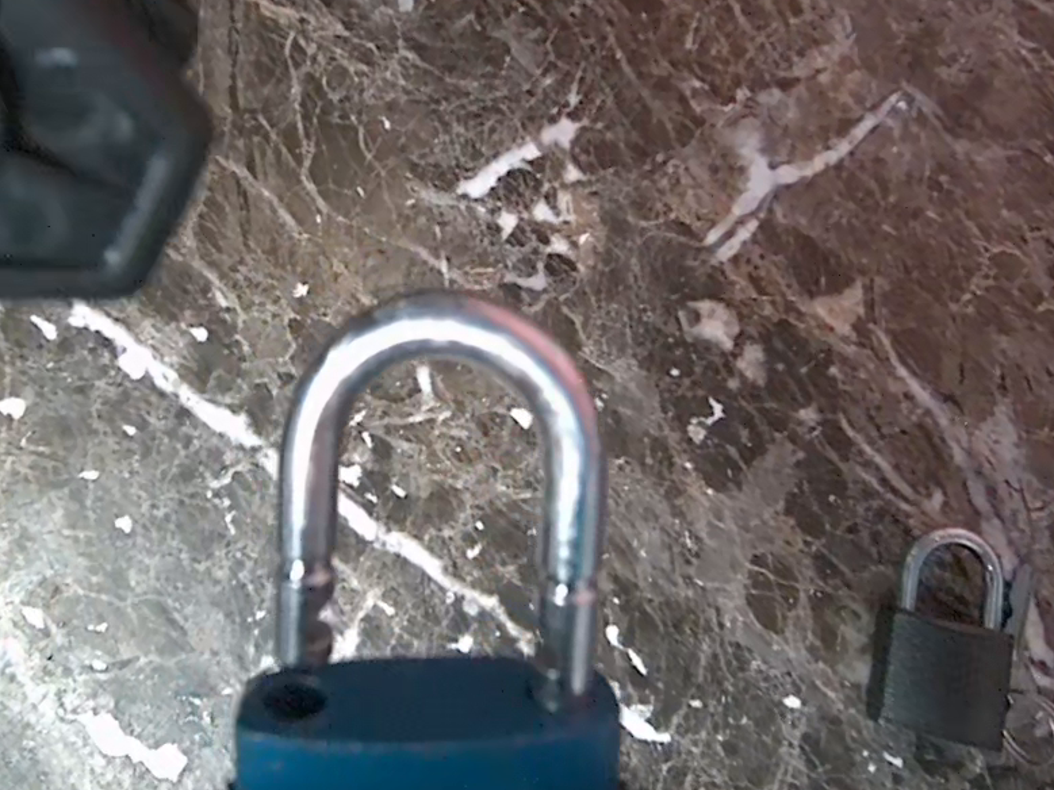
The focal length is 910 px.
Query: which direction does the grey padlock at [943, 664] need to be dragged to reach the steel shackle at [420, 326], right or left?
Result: left
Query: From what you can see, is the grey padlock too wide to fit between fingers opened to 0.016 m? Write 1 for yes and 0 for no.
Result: 1
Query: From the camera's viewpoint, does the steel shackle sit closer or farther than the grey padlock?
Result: closer
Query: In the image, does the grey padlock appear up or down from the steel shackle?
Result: down
